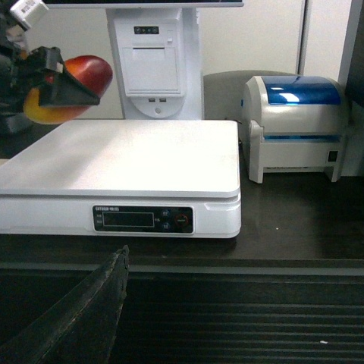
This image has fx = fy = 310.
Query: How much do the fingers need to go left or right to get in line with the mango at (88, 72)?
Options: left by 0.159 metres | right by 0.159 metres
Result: left by 0.159 metres
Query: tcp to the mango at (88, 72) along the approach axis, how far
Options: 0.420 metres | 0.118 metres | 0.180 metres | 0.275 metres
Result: 0.275 metres
